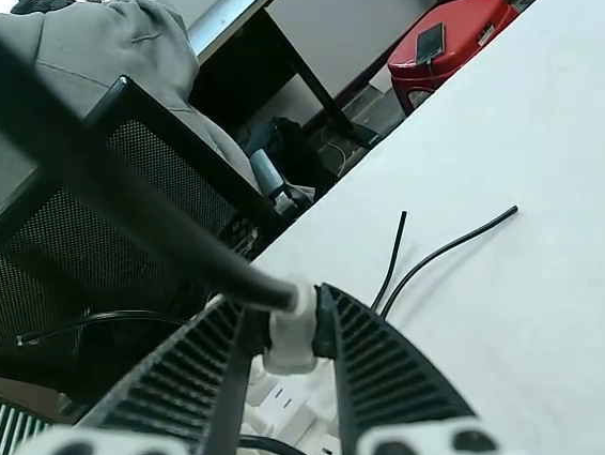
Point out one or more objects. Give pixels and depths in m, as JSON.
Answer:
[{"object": "white plug", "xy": [291, 335], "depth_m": 0.121}]

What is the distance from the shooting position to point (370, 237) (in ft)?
1.240

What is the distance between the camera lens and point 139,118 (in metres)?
0.574

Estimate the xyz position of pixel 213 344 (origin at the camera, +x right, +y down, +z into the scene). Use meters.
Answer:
(-0.019, 0.025, 0.104)

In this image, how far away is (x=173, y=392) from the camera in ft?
0.297

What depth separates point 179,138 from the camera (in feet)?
2.009

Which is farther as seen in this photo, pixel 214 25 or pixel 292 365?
pixel 214 25

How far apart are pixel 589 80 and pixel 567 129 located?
0.046m

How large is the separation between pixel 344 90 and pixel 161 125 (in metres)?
1.527

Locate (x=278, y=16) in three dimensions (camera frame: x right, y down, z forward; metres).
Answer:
(-0.089, -0.783, 1.799)

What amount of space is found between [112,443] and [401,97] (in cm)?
123.3

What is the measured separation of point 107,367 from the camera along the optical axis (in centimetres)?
86.4

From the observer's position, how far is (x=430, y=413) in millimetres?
85

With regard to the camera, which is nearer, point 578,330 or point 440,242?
point 578,330

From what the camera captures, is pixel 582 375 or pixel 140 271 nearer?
pixel 582 375

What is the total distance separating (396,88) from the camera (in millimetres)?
1196

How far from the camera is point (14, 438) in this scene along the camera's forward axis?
1066 millimetres

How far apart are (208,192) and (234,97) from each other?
3.867ft
